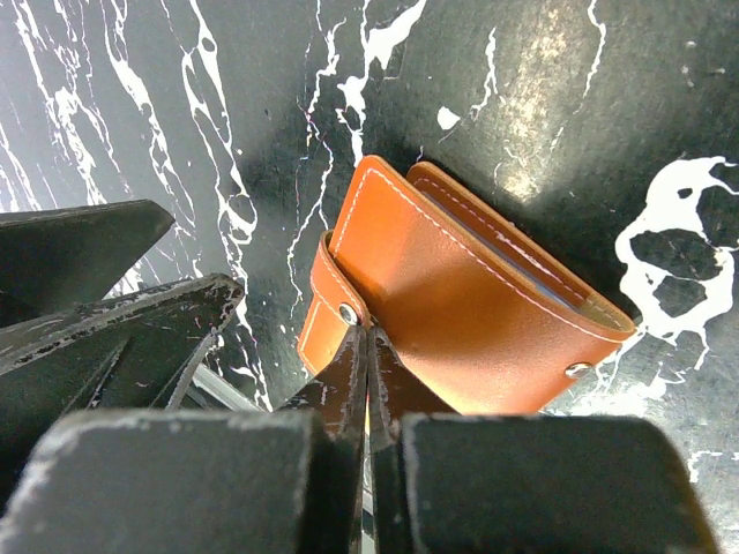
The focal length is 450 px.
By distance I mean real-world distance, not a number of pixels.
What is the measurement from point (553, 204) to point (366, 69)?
0.205 feet

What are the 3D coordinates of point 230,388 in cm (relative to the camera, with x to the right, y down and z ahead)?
(-9.2, 6.8, 29.0)

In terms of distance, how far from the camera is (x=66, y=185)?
304mm

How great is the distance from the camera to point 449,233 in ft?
0.368

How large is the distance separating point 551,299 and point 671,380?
0.128 feet

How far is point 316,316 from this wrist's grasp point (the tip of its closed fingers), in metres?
0.032

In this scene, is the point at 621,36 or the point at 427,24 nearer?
the point at 621,36

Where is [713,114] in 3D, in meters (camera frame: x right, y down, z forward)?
(0.064, -0.031, 0.084)

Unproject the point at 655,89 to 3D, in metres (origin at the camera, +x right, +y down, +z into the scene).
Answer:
(0.055, -0.038, 0.088)

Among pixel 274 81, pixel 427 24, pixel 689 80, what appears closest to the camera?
pixel 689 80

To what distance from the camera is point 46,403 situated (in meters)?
0.117

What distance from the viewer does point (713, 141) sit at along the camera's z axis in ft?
0.282

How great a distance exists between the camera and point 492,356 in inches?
4.67

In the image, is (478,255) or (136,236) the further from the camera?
(136,236)

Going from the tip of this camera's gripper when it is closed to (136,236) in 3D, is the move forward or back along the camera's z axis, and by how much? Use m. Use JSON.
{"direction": "forward", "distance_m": 0.039}

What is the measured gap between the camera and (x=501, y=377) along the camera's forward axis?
120mm

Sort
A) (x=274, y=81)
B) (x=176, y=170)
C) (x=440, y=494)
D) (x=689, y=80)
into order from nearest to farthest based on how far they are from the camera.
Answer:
(x=440, y=494) < (x=689, y=80) < (x=274, y=81) < (x=176, y=170)

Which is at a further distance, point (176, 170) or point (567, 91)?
point (176, 170)

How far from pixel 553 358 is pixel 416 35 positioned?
8.7 cm

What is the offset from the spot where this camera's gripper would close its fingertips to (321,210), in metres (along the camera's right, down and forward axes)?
(-0.017, -0.045, 0.012)

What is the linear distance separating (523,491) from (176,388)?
0.445 feet

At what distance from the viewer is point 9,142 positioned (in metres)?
0.334

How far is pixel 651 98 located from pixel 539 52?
0.98 inches

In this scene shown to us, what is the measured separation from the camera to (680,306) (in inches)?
4.04

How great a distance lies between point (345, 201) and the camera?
133 mm

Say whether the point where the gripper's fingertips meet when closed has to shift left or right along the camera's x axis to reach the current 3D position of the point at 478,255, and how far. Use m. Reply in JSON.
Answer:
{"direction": "right", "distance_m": 0.027}

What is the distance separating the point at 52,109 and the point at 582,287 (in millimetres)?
301
